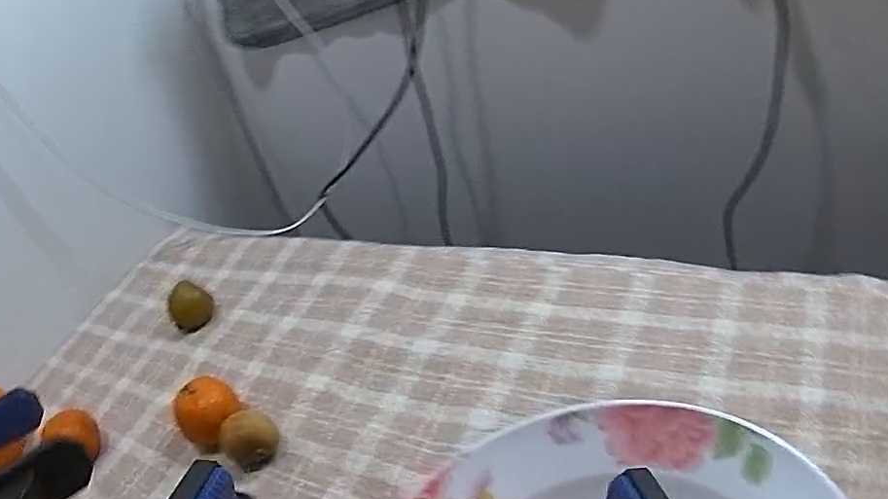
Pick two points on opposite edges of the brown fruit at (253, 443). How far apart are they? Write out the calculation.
Physical size ≈ 2.9 cm
Edges: (228, 417), (270, 460)
Size in the image = sqrt((270 - 228)^2 + (460 - 417)^2) = 60 px
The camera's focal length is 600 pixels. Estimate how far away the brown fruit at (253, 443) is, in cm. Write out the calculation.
Depth = focal length * physical size / size in the image = 600 * 2.9 / 60 = 29.0 cm
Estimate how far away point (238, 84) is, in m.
0.551
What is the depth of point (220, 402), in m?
0.297
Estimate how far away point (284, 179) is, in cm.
62.1
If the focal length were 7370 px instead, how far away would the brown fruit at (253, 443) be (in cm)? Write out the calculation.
Depth = focal length * physical size / size in the image = 7370 * 2.9 / 60 = 356.2 cm
